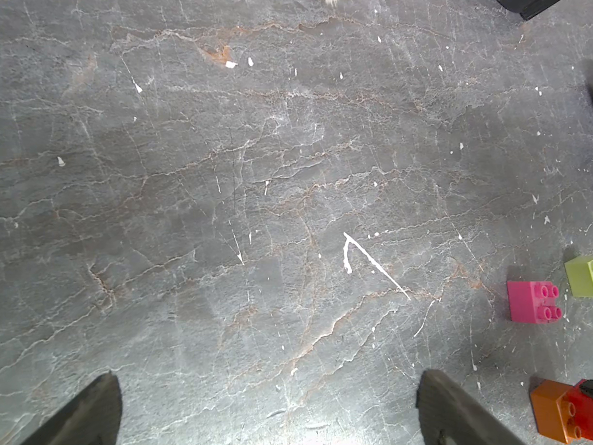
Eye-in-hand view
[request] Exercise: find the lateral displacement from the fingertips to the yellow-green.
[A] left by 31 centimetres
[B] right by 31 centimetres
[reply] B
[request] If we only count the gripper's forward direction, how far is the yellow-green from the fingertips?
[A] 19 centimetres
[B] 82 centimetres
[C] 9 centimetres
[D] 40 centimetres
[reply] A
